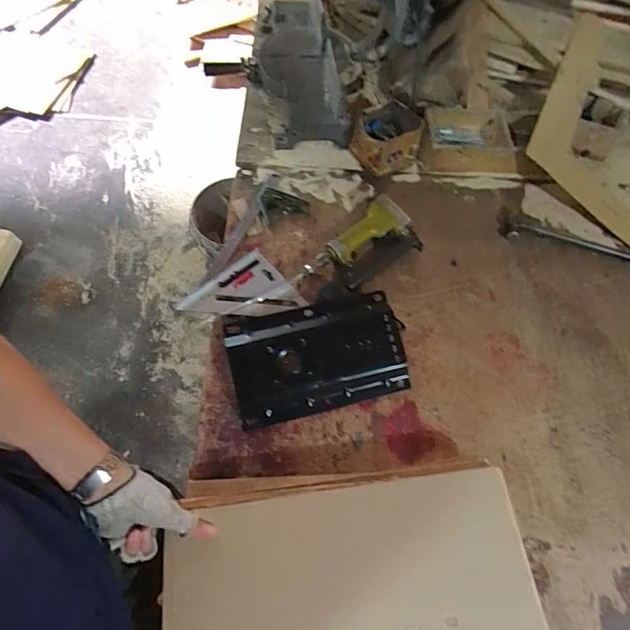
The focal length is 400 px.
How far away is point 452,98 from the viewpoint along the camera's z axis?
82.4 centimetres

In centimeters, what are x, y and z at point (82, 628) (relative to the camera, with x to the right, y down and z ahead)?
(-20.7, 27.9, 36.0)

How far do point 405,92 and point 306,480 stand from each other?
774 mm

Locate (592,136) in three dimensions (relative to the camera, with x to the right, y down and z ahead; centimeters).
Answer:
(56.8, -36.6, 82.9)

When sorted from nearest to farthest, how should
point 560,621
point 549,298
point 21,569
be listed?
1. point 21,569
2. point 560,621
3. point 549,298

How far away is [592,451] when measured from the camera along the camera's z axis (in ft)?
2.02

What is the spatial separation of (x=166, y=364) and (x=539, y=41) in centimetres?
134.9

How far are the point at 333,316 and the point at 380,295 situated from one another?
3.45 inches

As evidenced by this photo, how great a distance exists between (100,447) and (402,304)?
19.74 inches

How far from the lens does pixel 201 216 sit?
1339mm

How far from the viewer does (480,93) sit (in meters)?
0.82

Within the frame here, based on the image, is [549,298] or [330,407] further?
[549,298]

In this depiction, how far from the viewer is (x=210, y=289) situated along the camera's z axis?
2.306 ft

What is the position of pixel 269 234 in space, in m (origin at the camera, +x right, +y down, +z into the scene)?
(-0.087, -0.154, 0.775)

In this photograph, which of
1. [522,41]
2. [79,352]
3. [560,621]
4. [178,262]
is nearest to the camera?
[560,621]

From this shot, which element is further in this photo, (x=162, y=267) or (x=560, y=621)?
(x=162, y=267)

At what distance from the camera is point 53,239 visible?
62.65 inches

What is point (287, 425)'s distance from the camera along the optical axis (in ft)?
2.05

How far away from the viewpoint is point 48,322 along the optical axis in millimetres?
1458

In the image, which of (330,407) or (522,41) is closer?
(330,407)

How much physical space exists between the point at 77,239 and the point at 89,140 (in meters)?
0.54

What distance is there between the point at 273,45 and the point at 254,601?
3.612 ft

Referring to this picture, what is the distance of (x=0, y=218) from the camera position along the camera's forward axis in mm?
1614
